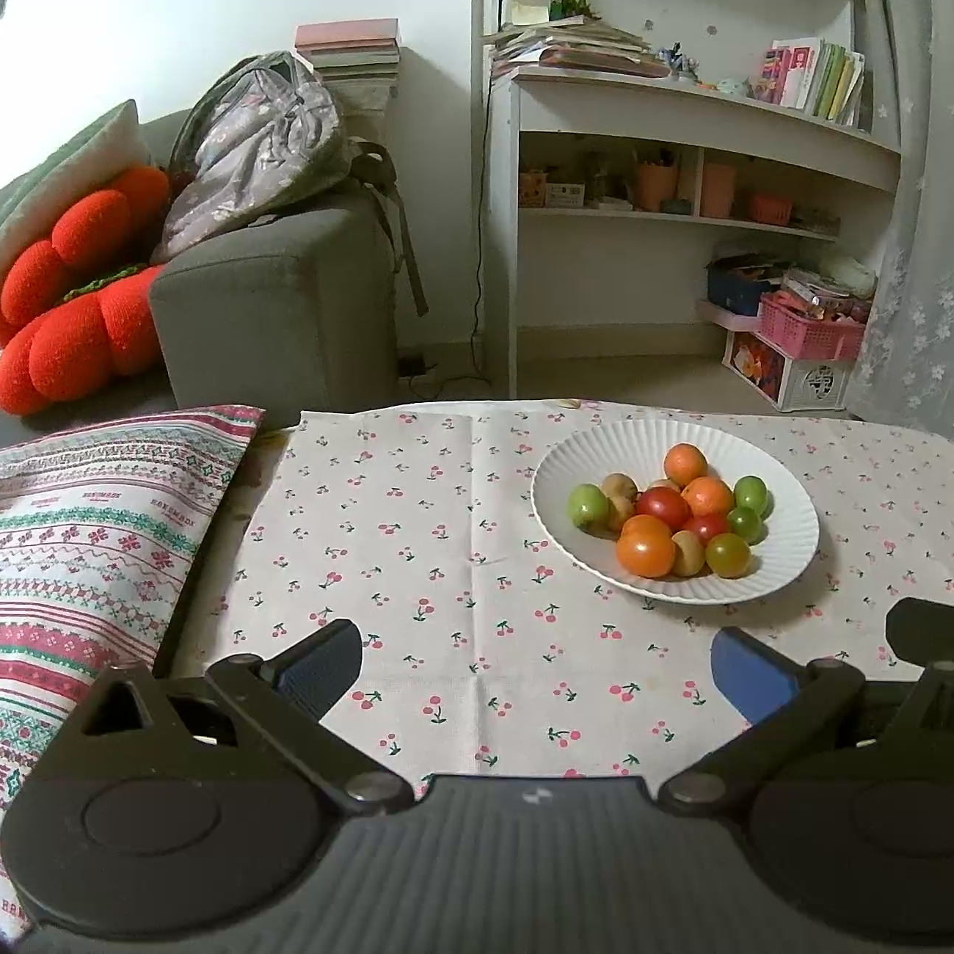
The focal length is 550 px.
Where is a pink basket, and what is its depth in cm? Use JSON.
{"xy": [800, 336], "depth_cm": 115.8}
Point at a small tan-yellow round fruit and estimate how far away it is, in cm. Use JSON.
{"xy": [690, 551], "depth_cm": 33.6}
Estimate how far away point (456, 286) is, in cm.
126.5
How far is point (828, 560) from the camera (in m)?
0.39
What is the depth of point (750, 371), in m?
1.41
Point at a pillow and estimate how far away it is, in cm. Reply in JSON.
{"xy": [86, 528], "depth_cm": 29.4}
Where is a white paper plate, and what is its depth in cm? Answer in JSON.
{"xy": [632, 448], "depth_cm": 45.2}
